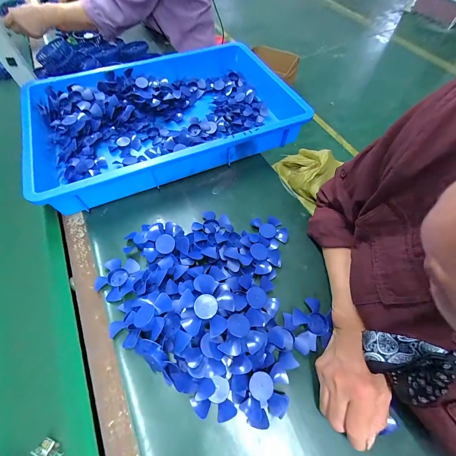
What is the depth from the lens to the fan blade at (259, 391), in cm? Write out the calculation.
Edge pixels: (260, 369), (260, 429)
Actual size parallel to the image plane ≈ 7.7 cm
Apparent size = 429 − 369 = 60 px
Focal length ≈ 230 px
Distance from the camera = focal length × actual size ÷ apparent size = 230 × 7.7 ÷ 60 = 29.5 cm
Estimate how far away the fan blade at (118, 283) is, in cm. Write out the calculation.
Edge pixels: (132, 259), (107, 301)
Actual size parallel to the image plane ≈ 8.2 cm
Apparent size = √((132 − 107)² + (301 − 259)²) = 49 px
Distance from the camera = focal length × actual size ÷ apparent size = 230 × 8.2 ÷ 49 = 38.5 cm
